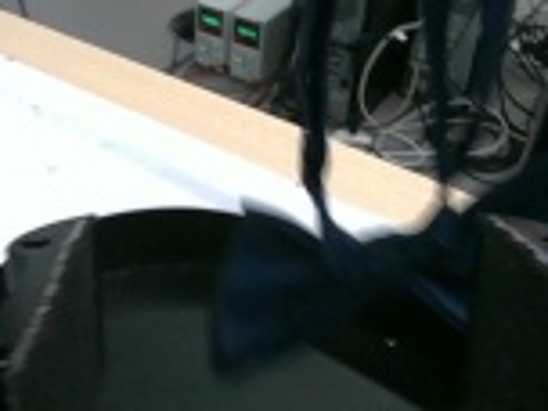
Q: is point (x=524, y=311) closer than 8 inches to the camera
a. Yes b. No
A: a
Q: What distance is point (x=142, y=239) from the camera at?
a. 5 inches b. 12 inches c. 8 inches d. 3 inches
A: b
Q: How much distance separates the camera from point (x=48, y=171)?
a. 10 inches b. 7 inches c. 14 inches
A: c
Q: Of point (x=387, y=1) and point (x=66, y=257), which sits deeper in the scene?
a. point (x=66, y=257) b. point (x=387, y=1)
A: b
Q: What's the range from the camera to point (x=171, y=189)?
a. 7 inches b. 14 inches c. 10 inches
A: b
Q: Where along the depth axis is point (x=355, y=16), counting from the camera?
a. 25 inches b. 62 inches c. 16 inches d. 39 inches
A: b
